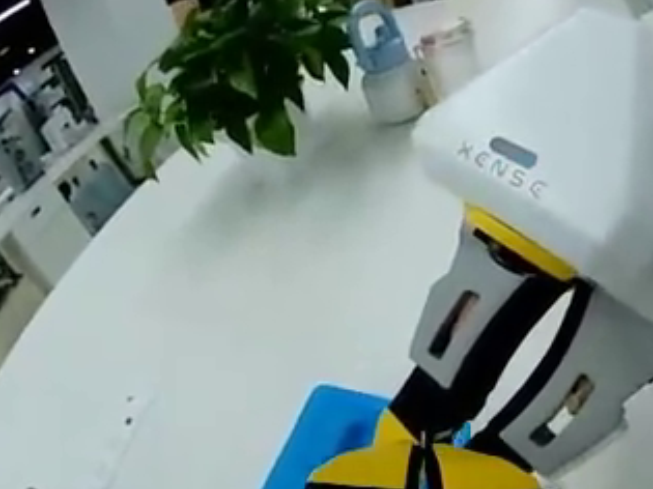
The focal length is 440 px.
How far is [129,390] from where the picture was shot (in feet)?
1.63

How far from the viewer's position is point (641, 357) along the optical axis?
0.09 metres

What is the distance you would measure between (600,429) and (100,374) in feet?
2.04

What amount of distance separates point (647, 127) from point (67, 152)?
3473mm

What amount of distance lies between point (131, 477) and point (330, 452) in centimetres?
24.9

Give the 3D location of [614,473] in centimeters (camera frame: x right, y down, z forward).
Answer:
(17.6, 15.5, 20.8)

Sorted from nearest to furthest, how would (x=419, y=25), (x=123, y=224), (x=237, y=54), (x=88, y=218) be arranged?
(x=237, y=54) → (x=123, y=224) → (x=419, y=25) → (x=88, y=218)

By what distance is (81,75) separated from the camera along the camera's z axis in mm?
2903

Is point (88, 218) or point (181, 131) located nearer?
point (181, 131)

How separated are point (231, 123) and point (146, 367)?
34.5cm

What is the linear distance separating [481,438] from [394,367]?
234 mm

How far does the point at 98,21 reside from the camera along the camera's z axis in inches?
96.49

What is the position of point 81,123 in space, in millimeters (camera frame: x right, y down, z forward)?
(-2125, -960, 3177)

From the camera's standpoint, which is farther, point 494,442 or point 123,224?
point 123,224

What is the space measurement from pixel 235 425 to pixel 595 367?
35.7 centimetres

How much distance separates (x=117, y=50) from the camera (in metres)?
2.60

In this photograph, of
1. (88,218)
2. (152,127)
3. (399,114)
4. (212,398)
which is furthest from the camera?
(88,218)

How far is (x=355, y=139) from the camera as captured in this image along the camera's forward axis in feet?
2.34

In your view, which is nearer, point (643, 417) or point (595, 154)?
point (595, 154)

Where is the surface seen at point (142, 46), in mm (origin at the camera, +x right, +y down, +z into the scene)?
(-1316, -1283, 2554)

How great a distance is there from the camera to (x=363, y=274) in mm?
462

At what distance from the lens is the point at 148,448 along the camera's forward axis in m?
0.41

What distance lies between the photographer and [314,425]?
301 millimetres
